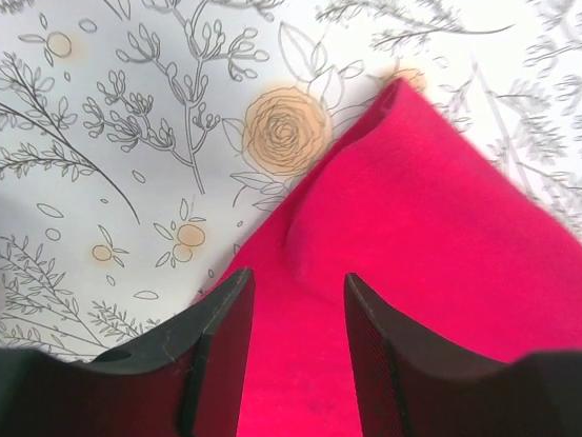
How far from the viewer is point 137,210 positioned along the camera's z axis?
0.624ft

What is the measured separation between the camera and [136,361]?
0.225 ft

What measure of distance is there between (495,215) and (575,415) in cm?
18.8

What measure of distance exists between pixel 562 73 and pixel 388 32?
87 mm

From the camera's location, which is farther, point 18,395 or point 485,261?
point 485,261

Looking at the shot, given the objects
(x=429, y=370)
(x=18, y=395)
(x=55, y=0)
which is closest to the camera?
(x=18, y=395)

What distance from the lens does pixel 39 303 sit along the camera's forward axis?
199 mm

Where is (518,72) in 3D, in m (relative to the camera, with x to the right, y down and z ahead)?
(0.105, -0.067, 0.188)

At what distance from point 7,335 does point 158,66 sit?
15.1 centimetres

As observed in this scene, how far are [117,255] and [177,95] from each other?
0.080 meters

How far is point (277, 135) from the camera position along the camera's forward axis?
186 millimetres

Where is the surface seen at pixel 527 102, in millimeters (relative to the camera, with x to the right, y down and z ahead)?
(112, -55, 193)

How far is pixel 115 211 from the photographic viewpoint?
189 millimetres

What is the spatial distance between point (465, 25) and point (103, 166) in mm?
170

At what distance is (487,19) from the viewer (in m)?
0.180

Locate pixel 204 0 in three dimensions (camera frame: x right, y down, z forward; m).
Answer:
(-0.034, -0.087, 0.166)

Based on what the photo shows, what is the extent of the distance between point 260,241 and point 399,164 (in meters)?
0.073

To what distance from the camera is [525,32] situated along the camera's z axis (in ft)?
0.601

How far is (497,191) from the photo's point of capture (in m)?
0.196

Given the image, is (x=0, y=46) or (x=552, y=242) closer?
(x=0, y=46)

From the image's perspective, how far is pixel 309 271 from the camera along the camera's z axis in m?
0.201

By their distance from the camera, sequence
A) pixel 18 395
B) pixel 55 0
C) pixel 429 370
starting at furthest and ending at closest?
1. pixel 55 0
2. pixel 429 370
3. pixel 18 395
